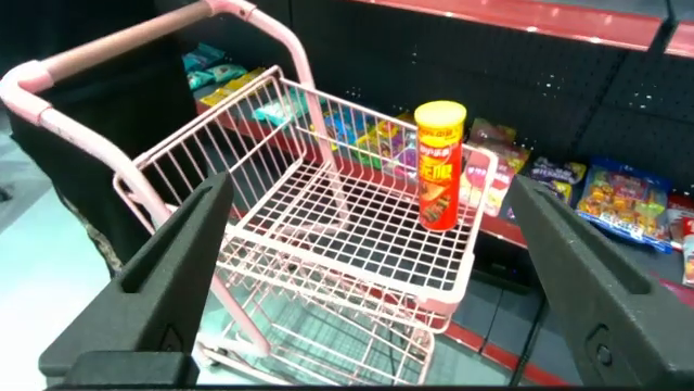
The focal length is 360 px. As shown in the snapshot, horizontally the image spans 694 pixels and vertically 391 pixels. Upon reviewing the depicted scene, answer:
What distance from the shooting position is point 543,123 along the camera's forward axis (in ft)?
2.892

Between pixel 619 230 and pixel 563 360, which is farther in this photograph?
pixel 563 360

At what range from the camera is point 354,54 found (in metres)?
1.032

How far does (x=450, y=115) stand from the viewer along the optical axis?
49.5 centimetres

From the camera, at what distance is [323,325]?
3.546 ft

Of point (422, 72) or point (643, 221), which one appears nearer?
point (643, 221)

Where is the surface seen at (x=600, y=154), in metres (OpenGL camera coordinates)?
(0.605, 0.109, -0.860)

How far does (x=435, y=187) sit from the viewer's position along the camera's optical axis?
548 millimetres

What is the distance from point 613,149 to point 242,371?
110.8cm

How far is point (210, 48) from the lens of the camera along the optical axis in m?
1.325

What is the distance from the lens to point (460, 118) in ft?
1.593

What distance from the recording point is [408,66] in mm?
970

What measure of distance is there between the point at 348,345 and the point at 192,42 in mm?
1246

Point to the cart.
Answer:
(129, 49)

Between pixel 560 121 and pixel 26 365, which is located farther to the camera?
pixel 26 365

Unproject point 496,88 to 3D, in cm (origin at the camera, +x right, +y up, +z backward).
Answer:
(36.5, 27.9, -89.0)

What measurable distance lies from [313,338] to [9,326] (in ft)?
3.427

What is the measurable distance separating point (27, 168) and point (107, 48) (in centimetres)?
184.8
